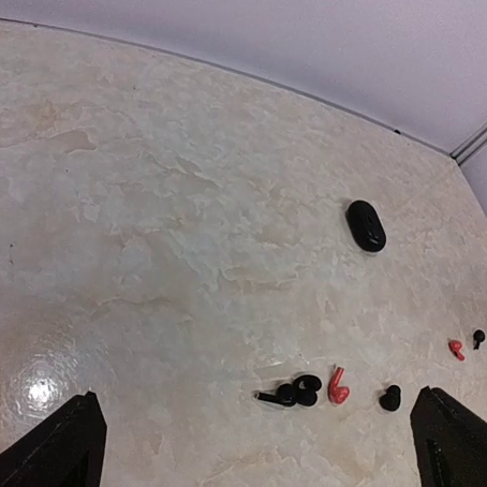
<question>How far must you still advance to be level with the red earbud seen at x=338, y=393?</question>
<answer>13.8 centimetres forward.</answer>
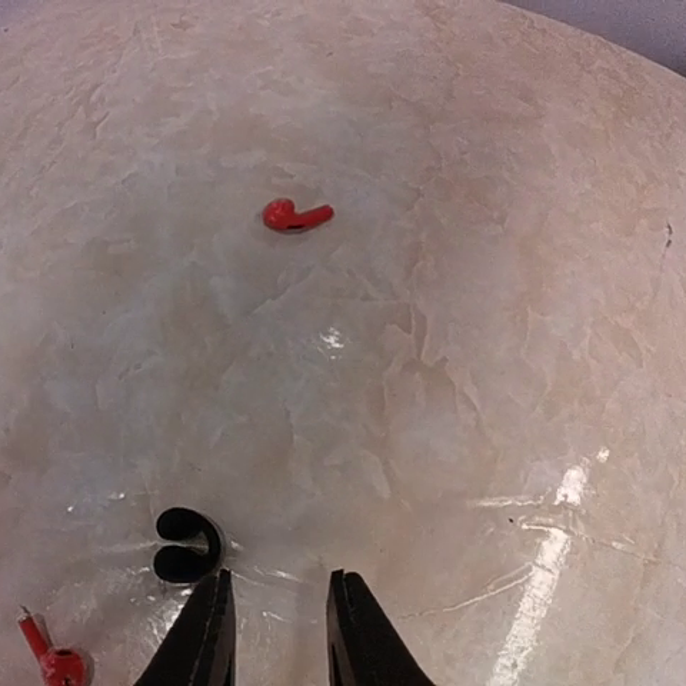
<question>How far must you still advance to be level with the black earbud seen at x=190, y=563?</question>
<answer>4.8 centimetres forward.</answer>
